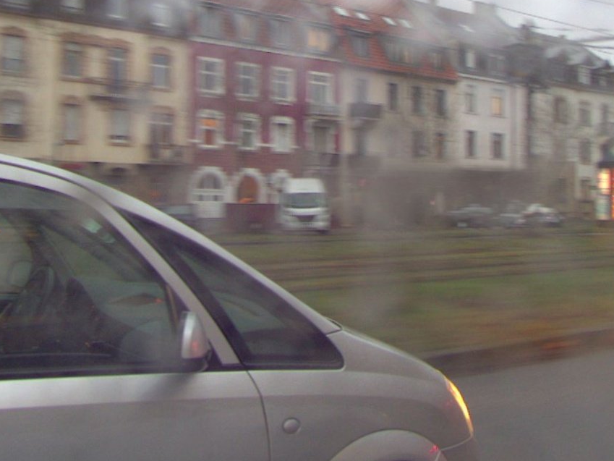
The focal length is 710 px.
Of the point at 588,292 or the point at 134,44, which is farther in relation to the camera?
the point at 134,44

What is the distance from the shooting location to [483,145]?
59.7 m

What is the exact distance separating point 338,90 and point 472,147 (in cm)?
1487

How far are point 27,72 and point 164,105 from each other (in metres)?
8.22

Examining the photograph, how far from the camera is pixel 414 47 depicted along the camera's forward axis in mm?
7704

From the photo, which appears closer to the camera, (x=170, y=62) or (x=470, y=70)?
(x=170, y=62)

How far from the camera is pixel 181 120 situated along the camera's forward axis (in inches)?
1640

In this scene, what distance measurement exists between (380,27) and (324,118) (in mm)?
41287

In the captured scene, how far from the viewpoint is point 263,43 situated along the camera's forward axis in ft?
150

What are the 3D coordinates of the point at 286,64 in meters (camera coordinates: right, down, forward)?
(-1.46, -10.51, 46.49)

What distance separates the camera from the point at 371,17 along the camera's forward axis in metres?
7.48

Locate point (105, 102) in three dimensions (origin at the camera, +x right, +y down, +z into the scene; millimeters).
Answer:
(-11057, -6735, 37748)

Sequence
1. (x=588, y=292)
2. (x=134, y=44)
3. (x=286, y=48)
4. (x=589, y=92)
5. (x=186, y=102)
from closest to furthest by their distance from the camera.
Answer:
(x=588, y=292) → (x=134, y=44) → (x=186, y=102) → (x=286, y=48) → (x=589, y=92)

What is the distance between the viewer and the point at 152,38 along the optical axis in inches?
1585

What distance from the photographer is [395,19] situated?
25.5 feet

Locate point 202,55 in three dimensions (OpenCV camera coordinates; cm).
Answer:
(-644, -1027, 4246)

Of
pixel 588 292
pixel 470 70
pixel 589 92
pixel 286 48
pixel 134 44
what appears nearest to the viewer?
pixel 588 292

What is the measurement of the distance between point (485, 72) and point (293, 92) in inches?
781

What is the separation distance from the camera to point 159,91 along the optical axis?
40711 mm

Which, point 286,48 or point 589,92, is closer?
point 286,48

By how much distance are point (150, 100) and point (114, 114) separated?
2738 mm

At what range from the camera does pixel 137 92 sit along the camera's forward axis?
3938cm

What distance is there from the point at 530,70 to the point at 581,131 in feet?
141
